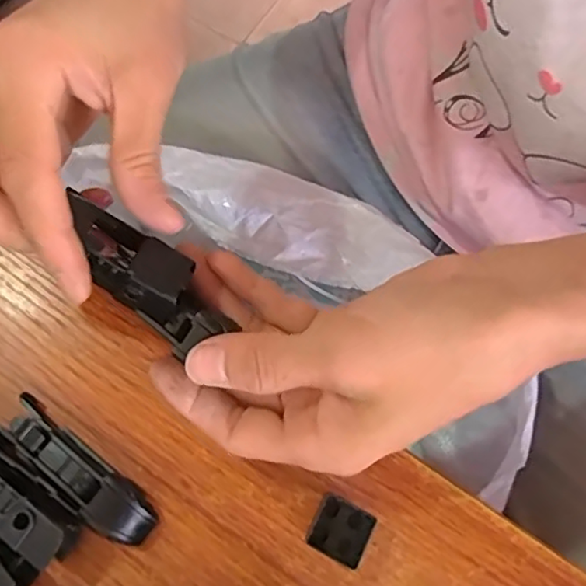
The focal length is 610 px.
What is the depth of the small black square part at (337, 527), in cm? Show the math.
Edge pixels: (352, 504), (329, 557)
Physical span: about 2.1 cm
Span in the image = sqrt((352 - 329)^2 + (557 - 504)^2) = 58 px
Depth = focal length * physical span / span in the image = 610 * 2.1 / 58 = 22.1 cm
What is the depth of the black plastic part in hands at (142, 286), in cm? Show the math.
Edge pixels: (67, 188), (225, 333)
Physical span: about 7.4 cm
Span in the image = sqrt((225 - 67)^2 + (333 - 188)^2) = 214 px
Depth = focal length * physical span / span in the image = 610 * 7.4 / 214 = 21.1 cm
